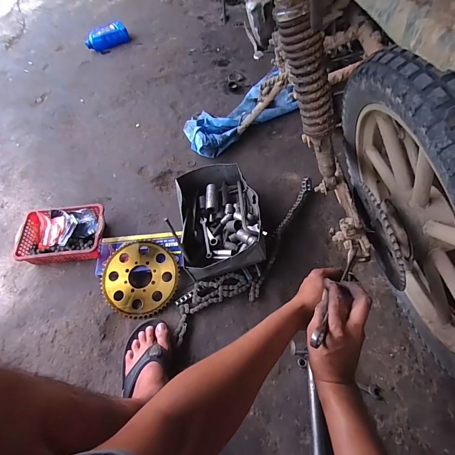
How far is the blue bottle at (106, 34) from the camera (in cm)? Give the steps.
Edges: (85, 45), (126, 29)
Real size ≈ 21.6 cm
Size in pixels = √((126 − 85)² + (45 − 29)²) = 44 px
Focal length ≈ 300 px
Depth = focal length × real size / size in pixels = 300 × 21.6 / 44 = 147.3 cm
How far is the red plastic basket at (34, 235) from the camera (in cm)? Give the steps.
Edges: (15, 238), (104, 230)
Real size ≈ 25.6 cm
Size in pixels = √((104 − 15)² + (238 − 230)²) = 89 px
Depth = focal length × real size / size in pixels = 300 × 25.6 / 89 = 86.3 cm
